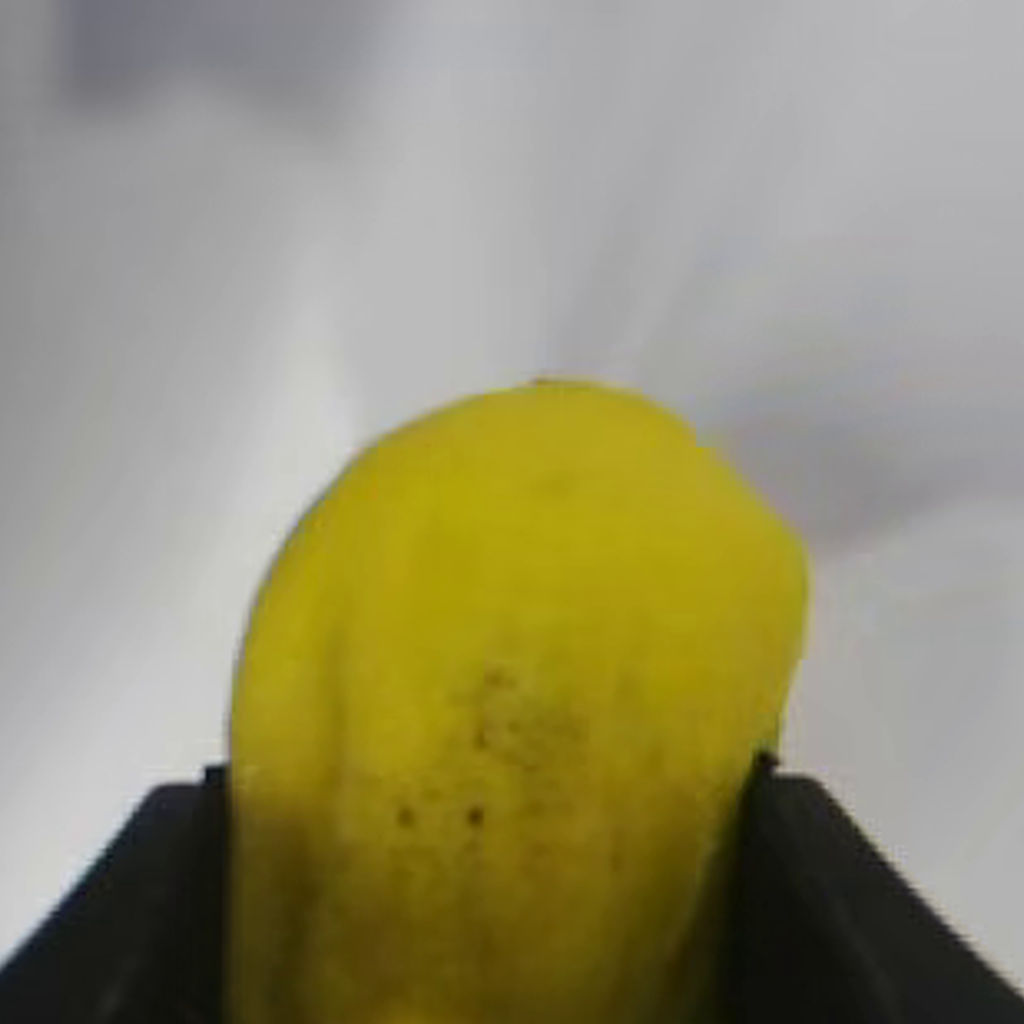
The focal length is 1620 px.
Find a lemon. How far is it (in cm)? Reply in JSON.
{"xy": [525, 641], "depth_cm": 11.1}
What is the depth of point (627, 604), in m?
0.113
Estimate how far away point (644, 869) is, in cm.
11.2
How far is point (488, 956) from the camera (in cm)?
11.1
